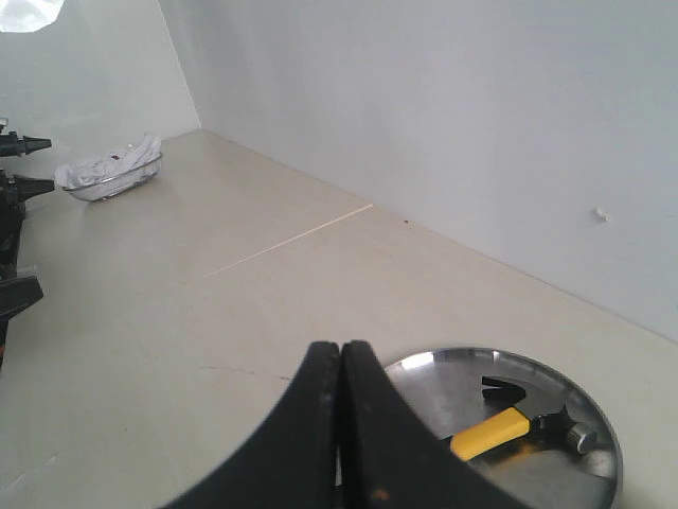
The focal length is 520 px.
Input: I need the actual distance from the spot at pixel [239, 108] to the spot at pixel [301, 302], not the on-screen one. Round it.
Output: 86 centimetres
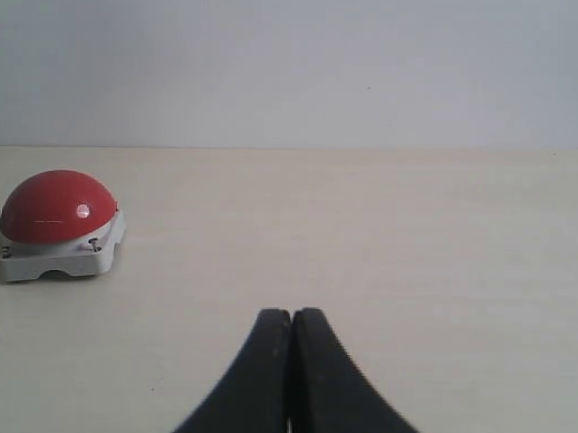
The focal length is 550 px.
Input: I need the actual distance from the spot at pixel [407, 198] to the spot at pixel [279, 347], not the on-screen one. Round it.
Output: 53 centimetres
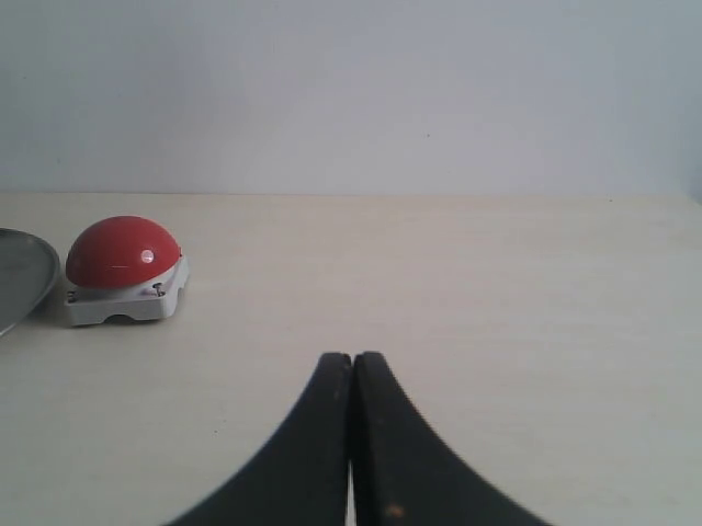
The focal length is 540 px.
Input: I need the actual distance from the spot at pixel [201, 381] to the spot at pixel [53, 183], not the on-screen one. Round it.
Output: 45 centimetres
